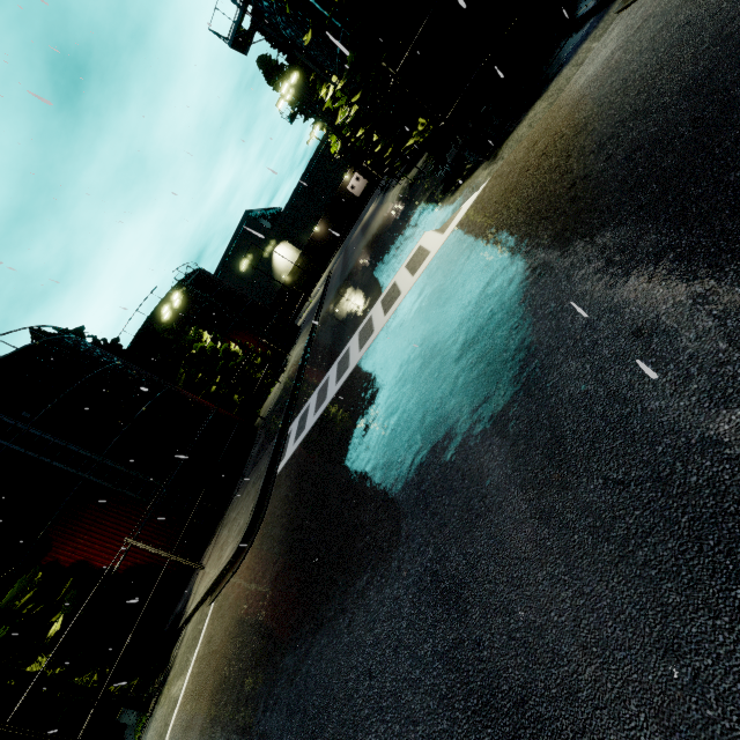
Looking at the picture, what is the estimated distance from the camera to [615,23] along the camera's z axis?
23.9 feet

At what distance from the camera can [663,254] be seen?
3.35 meters

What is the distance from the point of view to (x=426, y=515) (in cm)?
438

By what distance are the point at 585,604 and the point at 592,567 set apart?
0.23 metres

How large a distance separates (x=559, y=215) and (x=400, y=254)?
9.11 m

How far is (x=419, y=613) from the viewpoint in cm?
366

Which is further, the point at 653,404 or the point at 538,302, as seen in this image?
the point at 538,302

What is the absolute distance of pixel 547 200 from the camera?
5.88m

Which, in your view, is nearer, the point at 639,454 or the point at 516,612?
the point at 639,454

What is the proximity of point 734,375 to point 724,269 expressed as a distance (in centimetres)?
95

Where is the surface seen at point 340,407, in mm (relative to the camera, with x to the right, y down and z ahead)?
(-809, 1031, 10156)

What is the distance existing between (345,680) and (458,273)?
6817 millimetres

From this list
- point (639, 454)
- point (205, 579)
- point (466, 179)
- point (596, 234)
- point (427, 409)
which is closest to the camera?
point (639, 454)

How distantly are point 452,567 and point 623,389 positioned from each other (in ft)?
7.35

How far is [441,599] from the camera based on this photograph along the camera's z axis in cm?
351

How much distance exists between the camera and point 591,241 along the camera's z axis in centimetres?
436

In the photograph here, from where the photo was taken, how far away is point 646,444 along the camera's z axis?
8.57 ft

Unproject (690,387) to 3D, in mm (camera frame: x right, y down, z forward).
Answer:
(2214, 124, 2553)

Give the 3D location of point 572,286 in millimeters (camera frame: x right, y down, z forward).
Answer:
(2318, -958, 4227)

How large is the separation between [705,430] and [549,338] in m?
1.92

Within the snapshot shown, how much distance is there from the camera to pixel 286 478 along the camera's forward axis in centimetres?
1136

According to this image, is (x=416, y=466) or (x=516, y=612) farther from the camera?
(x=416, y=466)

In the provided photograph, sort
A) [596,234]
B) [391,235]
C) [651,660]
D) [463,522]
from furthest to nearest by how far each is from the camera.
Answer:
[391,235]
[596,234]
[463,522]
[651,660]
